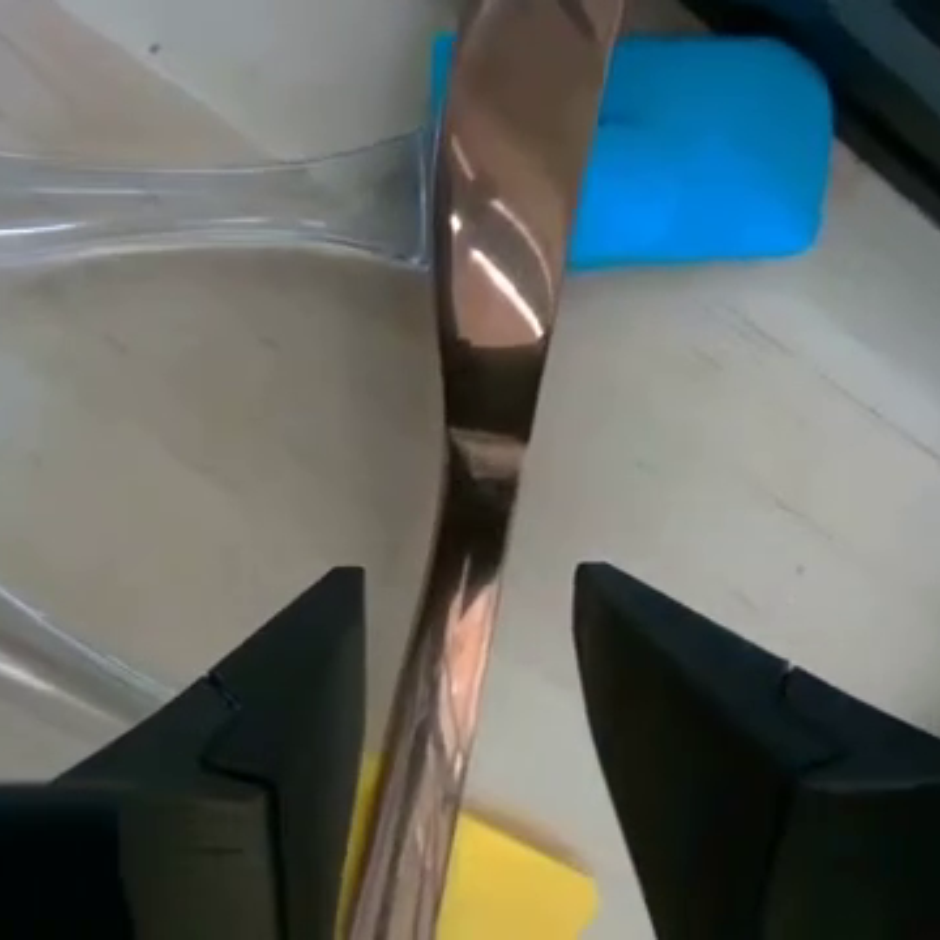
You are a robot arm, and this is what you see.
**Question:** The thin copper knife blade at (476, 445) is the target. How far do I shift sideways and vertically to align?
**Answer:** Needs 1 mm to the left and 18 mm up to point at the thin copper knife blade at (476, 445).

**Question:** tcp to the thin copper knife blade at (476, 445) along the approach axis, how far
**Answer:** The thin copper knife blade at (476, 445): 13 mm.

